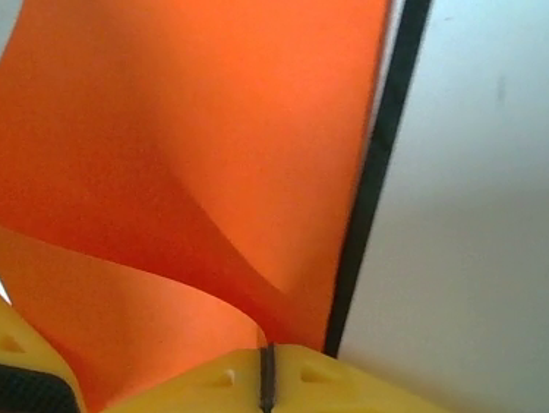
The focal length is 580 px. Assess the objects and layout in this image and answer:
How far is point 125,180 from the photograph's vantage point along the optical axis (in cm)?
11.8

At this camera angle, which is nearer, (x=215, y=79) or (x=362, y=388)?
(x=362, y=388)

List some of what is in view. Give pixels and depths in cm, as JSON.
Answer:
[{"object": "curled paper", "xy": [214, 30], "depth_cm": 9.5}]

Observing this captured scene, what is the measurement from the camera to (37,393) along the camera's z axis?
96mm

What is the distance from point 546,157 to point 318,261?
38 millimetres

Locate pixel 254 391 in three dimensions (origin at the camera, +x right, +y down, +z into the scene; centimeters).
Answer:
(-0.3, 2.4, 7.6)

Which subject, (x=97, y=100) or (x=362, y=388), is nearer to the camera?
(x=362, y=388)

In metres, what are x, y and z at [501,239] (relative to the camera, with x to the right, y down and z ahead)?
(0.028, 0.004, 0.072)

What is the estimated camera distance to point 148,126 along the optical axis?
0.365 feet

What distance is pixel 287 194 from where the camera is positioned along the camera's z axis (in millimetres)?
93

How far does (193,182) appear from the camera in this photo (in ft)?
0.349

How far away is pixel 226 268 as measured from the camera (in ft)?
0.348

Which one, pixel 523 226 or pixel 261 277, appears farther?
pixel 261 277

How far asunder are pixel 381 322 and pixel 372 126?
0.096ft

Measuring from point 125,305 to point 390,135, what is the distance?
6.7cm

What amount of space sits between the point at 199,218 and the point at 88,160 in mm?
33

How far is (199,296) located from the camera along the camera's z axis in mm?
109

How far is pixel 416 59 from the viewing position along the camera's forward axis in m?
0.074
